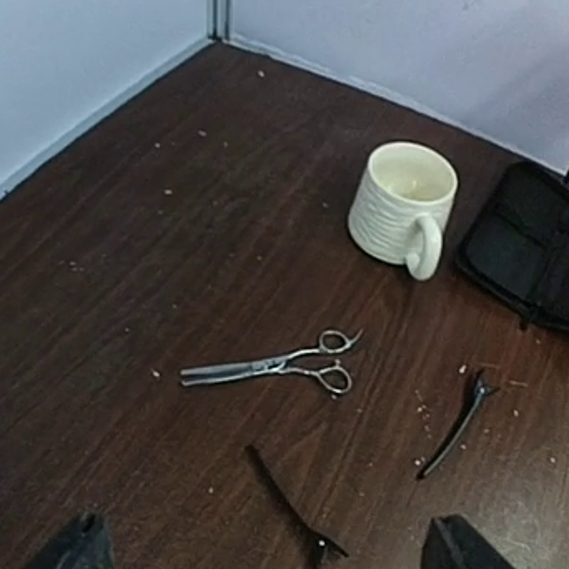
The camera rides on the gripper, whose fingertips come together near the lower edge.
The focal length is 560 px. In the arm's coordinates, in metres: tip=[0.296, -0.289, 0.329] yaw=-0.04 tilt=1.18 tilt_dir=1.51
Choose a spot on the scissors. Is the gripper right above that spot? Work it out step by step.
Scissors: pixel (335, 341)
Where the gripper would land: below the picture
Gap right in the picture ≈ 0.074 m
Gap up in the picture ≈ 0.261 m
Picture right, in the arm's axes = (cos(yaw), sin(yaw)) = (cos(-0.04), sin(-0.04)) = (0.999, -0.040)
Picture up, in the arm's axes = (-sin(yaw), cos(yaw)) = (0.040, 0.999)
Move = gap right × picture right + gap up × picture up = 0.074 × (0.999, -0.040) + 0.261 × (0.040, 0.999) = (0.084, 0.258) m
New position = tip + move = (0.296, -0.289) + (0.084, 0.258) = (0.380, -0.031) m
Length of the move = √(0.084² + 0.258²) = 0.271 m
Lined up (within 0.02 m)? 0.271 ≥ 0.02, so no
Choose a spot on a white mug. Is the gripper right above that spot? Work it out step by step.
White mug: pixel (401, 208)
Where the gripper would land: below the picture
Gap right in the picture ≈ 0.133 m
Gap up in the picture ≈ 0.353 m
Picture right, in the arm's axes = (cos(yaw), sin(yaw)) = (cos(-0.04), sin(-0.04)) = (0.999, -0.040)
Picture up, in the arm's axes = (-sin(yaw), cos(yaw)) = (0.040, 0.999)
Move = gap right × picture right + gap up × picture up = 0.133 × (0.999, -0.040) + 0.353 × (0.040, 0.999) = (0.147, 0.347) m
New position = tip + move = (0.296, -0.289) + (0.147, 0.347) = (0.443, 0.058) m
Length of the move = √(0.147² + 0.347²) = 0.377 m
Lined up (within 0.02 m)? 0.377 ≥ 0.02, so no
